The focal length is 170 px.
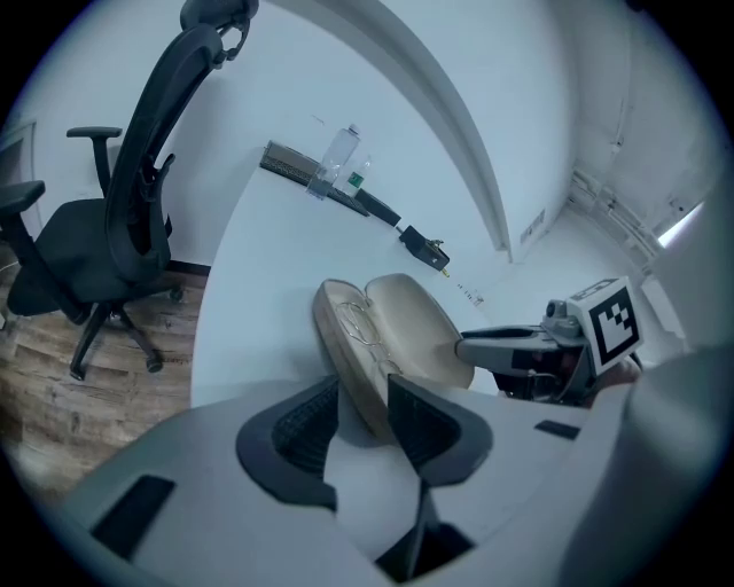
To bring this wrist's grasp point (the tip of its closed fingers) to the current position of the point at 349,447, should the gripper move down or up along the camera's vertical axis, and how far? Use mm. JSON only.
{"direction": "down", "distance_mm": 59}

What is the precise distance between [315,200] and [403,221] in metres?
0.814

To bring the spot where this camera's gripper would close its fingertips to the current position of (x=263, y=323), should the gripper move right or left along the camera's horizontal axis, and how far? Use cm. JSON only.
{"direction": "left", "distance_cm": 9.2}

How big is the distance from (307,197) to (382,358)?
450mm

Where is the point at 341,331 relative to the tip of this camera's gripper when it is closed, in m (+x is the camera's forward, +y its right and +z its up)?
(0.024, -0.027, 0.022)

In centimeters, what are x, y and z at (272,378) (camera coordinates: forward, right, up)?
(10.5, -6.5, -6.1)

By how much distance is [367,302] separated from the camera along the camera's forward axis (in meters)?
0.179

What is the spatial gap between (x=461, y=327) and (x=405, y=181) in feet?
2.847

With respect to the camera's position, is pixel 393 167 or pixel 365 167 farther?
pixel 393 167

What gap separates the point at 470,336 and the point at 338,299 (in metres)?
0.173

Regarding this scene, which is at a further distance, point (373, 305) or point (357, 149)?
point (357, 149)

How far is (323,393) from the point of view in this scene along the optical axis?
88 mm

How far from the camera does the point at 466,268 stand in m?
2.087

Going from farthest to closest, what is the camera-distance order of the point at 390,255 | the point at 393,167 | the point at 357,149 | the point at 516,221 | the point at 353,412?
the point at 516,221
the point at 393,167
the point at 357,149
the point at 390,255
the point at 353,412

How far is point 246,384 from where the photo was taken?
91mm

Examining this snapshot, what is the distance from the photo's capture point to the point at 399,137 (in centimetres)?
67.8

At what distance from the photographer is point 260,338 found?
0.389 ft

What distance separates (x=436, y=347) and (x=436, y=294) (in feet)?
1.170

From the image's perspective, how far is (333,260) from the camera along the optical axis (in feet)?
0.877

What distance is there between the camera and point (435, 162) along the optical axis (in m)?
0.845

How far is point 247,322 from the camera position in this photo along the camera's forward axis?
0.391 ft

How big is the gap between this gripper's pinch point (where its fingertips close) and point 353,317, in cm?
6.0

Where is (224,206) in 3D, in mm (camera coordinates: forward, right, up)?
(601, -636, 385)

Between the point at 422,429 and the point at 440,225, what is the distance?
4.866 ft

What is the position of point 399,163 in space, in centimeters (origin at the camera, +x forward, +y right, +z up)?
(79.2, 18.1, 69.2)

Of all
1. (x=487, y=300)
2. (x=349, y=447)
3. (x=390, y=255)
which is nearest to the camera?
(x=349, y=447)

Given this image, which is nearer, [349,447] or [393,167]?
[349,447]
